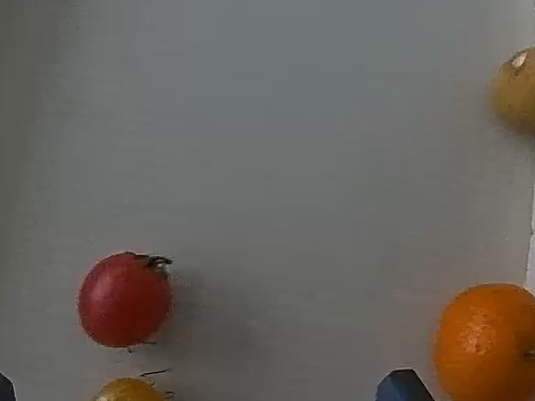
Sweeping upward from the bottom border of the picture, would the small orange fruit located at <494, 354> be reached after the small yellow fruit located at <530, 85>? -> no
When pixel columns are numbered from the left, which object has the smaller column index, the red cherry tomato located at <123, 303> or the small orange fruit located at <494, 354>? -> the red cherry tomato
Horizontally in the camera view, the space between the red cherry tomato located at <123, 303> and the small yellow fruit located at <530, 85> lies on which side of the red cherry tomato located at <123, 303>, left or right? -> right
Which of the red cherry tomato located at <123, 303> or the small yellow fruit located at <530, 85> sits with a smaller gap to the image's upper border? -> the small yellow fruit
